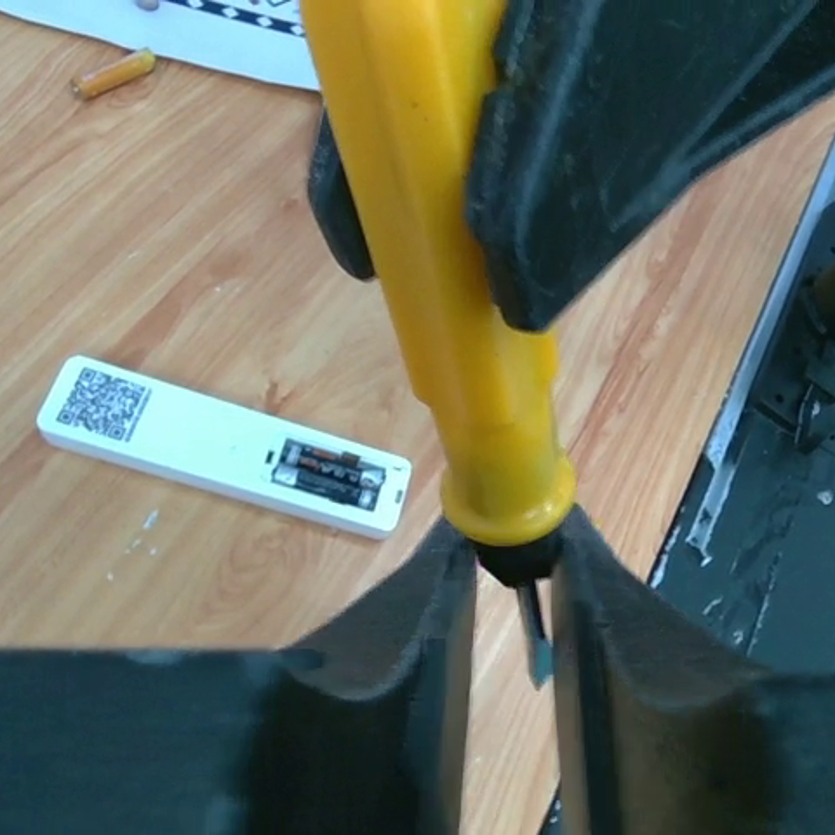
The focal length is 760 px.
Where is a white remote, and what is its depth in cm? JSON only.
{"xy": [115, 416], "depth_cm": 30.3}
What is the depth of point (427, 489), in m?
0.362
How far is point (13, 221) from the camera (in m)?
0.336
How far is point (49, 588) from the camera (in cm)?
29.1
